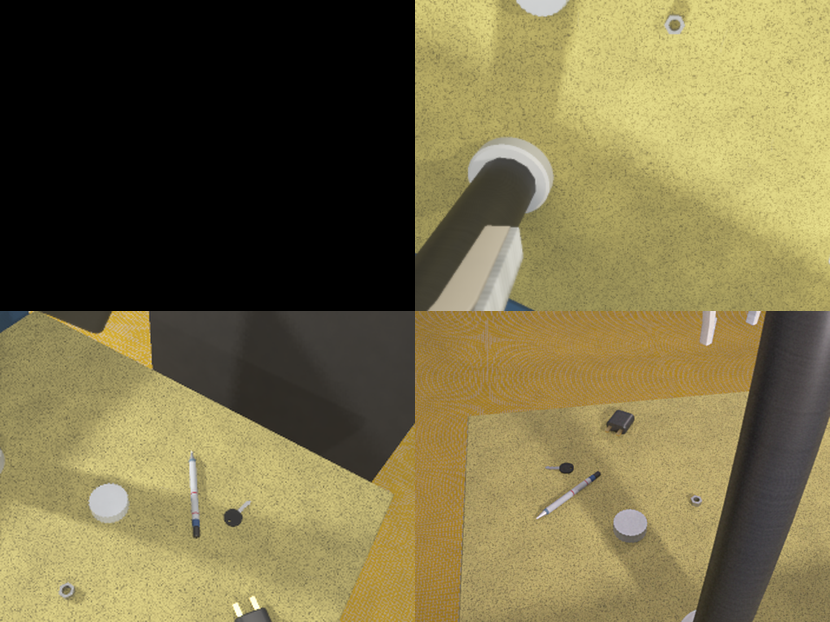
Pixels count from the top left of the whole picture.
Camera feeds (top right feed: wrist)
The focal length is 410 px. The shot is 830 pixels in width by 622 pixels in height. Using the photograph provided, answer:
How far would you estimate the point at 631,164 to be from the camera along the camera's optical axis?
449 millimetres

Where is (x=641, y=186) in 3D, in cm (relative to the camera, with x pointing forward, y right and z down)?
(46.2, 2.2, 3.4)

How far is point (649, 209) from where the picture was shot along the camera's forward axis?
0.48m

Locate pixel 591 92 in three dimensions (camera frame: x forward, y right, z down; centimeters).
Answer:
(41.2, -3.1, -6.4)

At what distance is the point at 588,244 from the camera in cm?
51.1

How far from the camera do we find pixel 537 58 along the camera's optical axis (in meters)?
0.40

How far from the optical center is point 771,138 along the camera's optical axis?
418mm

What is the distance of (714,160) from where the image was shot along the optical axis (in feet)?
1.43

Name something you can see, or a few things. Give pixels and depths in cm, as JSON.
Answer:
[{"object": "nut", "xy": [677, 29], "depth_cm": 36.7}]

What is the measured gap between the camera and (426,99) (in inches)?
17.10

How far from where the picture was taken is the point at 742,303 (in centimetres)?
53.4
